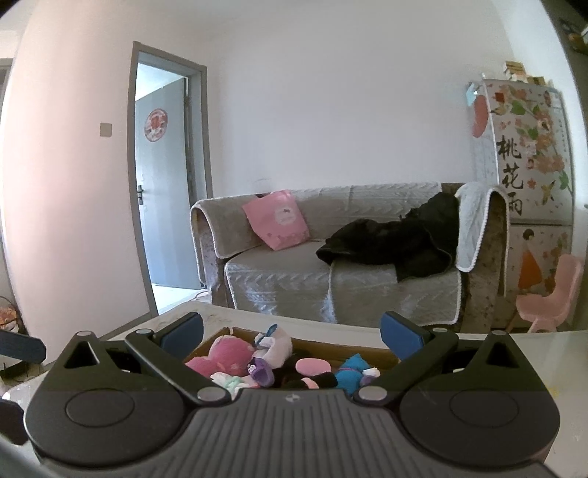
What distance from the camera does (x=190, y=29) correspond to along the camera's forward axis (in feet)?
5.348

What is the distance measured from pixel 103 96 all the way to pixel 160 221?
1.331 m

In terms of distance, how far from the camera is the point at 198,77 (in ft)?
6.166

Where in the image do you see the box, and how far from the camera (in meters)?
[371, 350], 0.381 meters

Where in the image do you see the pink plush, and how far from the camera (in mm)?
[228,355], 367 mm

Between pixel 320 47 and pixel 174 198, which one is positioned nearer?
pixel 320 47

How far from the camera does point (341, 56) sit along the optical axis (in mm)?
1542

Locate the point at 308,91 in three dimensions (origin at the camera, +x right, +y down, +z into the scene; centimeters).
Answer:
(11.8, -113.1, 169.3)

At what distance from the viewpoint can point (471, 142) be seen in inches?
53.86

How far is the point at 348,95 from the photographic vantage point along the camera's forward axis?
1.607 meters

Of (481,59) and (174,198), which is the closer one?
(481,59)

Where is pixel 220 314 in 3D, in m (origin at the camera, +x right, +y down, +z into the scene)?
(-0.182, 0.161, 0.667)

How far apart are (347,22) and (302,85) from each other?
0.644 metres

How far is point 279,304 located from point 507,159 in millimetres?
1321

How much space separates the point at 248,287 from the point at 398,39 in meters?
1.917

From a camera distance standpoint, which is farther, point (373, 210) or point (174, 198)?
point (174, 198)

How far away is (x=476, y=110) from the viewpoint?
113.2 cm

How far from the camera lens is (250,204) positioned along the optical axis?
166.6cm

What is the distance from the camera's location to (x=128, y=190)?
1.428m

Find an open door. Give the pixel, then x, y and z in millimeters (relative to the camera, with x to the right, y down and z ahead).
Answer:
(165,183), at (-1117, -596, 2179)
